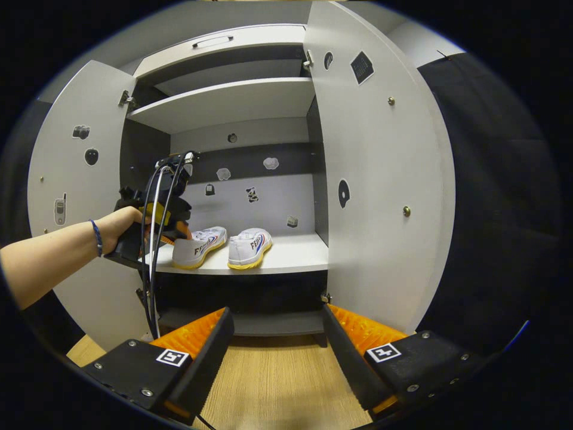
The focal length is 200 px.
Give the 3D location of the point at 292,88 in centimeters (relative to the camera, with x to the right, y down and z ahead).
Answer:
(2.0, -34.4, 36.3)

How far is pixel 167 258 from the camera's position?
1.341ft

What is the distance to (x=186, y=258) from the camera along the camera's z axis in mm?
347

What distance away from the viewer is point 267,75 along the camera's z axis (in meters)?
0.476

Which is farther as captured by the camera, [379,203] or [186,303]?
[186,303]

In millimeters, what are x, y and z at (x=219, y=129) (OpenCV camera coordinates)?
(-227, -340, 571)

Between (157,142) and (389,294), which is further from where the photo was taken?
(157,142)

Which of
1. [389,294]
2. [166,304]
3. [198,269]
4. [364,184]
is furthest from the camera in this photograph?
[166,304]

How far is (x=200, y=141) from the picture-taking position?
573mm

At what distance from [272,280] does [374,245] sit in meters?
0.540

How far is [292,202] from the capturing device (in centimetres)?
63.1

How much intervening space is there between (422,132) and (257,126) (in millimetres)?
595

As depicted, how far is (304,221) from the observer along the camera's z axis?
645mm

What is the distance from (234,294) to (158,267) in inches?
11.06

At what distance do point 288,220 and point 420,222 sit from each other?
54.3 cm

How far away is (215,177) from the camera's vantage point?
1.971 feet

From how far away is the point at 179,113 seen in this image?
0.398 metres
